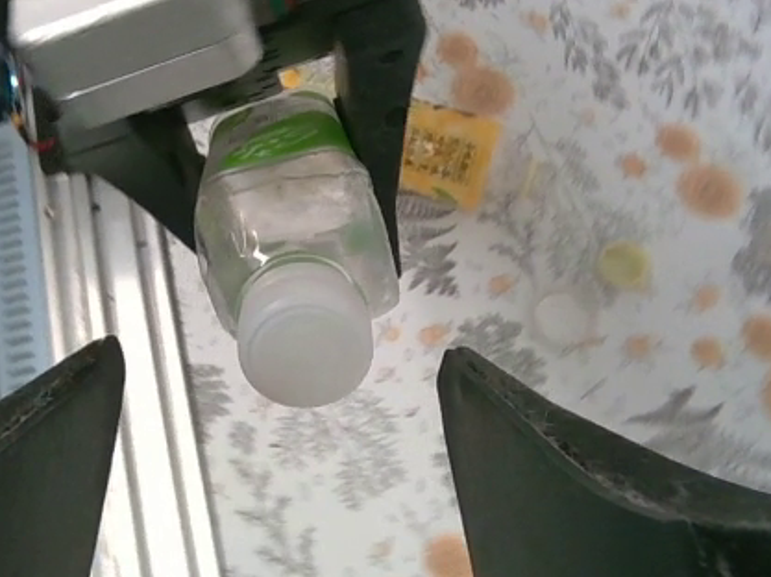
Would a person facing the camera see the yellow packet at <452, 150> to the left of the pale yellow cap at <624, 265>?
no
Would a small pan to the left move the whitish cap at <559, 317> closer to the edge of the picture?
yes
If the image is read out row by row starting from the top, is the pale yellow cap at <624, 265> reached before the yellow packet at <452, 150>?
no
If the yellow packet at <452, 150> were in the middle of the frame, which direction, left or right, would the camera turn to put the pale yellow cap at <624, 265> there instead?
right
